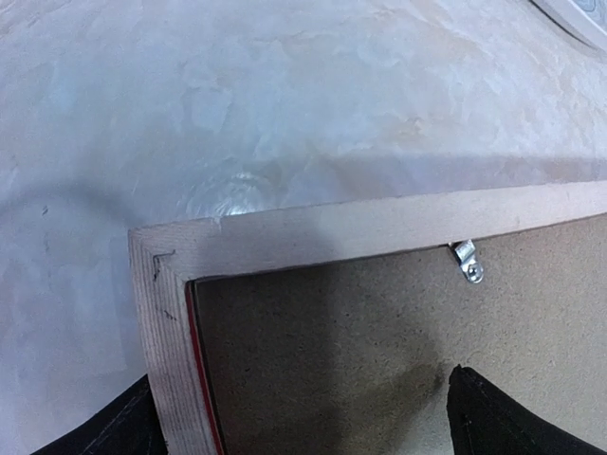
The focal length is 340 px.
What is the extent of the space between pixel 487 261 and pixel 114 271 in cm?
12.8

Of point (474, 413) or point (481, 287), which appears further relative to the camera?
point (481, 287)

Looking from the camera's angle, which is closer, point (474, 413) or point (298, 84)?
point (474, 413)

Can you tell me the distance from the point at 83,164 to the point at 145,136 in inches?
0.99

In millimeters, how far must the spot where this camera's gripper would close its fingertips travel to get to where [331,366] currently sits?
11

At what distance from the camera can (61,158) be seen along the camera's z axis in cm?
9.8

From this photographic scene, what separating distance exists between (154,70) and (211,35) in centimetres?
2.6

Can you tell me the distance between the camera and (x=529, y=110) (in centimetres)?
13.2

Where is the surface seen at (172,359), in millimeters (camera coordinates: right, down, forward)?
(-34, 34, 78)

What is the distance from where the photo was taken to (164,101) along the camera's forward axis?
0.347 ft

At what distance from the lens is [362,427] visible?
0.098 m

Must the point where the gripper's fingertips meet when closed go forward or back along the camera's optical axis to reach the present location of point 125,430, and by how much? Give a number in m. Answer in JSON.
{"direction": "back", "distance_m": 0.028}

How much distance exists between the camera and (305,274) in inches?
3.93

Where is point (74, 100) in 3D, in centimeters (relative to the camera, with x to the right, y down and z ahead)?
(-8.7, -4.9, 10.0)

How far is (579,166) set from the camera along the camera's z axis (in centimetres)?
13.6

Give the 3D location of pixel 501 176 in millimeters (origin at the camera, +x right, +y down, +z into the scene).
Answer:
(84, -22, 125)

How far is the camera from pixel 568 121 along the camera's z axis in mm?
138

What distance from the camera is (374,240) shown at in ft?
0.315

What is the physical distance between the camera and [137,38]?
10.6 centimetres

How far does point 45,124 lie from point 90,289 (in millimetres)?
66

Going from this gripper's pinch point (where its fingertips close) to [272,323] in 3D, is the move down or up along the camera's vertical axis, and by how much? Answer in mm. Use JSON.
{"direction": "up", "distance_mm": 22}

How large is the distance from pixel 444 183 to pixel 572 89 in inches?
5.01

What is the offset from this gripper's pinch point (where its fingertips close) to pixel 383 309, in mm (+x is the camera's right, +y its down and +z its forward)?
(24, -25, 7)

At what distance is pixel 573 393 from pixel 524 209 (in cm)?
9.9
